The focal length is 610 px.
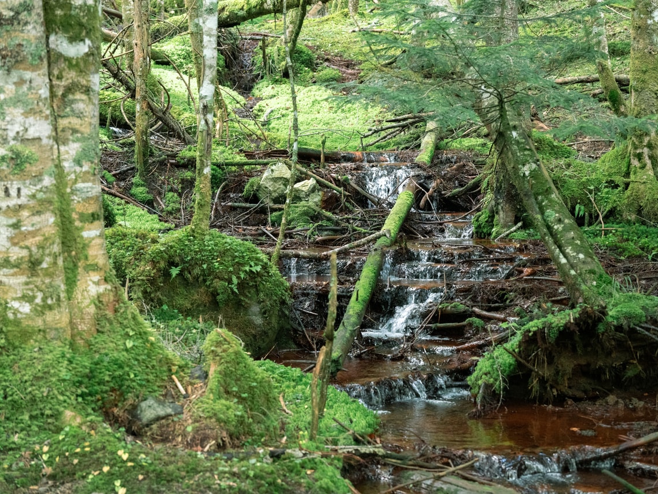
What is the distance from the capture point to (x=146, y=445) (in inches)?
139

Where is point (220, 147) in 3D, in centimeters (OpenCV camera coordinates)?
(-238, -218, 1347)

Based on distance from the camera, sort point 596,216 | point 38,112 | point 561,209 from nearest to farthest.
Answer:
point 38,112
point 561,209
point 596,216

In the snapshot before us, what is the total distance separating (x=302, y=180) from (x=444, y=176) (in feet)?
10.3

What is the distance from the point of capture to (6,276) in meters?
3.53

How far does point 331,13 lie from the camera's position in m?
31.2

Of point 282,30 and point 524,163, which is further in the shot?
point 282,30

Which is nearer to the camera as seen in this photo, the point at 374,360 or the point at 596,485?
the point at 596,485

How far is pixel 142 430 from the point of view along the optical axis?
3666 millimetres

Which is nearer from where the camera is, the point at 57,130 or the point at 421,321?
the point at 57,130

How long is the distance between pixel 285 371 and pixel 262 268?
1.91 meters

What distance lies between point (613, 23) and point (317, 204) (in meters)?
14.5

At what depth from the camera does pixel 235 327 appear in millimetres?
7021

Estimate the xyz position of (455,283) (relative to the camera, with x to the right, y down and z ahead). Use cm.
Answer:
(185, 54, 891)

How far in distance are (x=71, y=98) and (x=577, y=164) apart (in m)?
10.0

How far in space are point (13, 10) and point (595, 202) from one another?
31.7ft

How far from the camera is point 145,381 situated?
3879mm

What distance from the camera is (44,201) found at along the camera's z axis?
11.7 ft

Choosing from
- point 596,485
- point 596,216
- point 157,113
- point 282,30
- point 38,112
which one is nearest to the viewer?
point 38,112

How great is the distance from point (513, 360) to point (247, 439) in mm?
3222

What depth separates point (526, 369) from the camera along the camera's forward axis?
6.13 m

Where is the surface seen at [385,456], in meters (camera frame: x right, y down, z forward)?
(0.41, 1.51, 4.37)

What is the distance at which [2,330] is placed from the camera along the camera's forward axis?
355cm
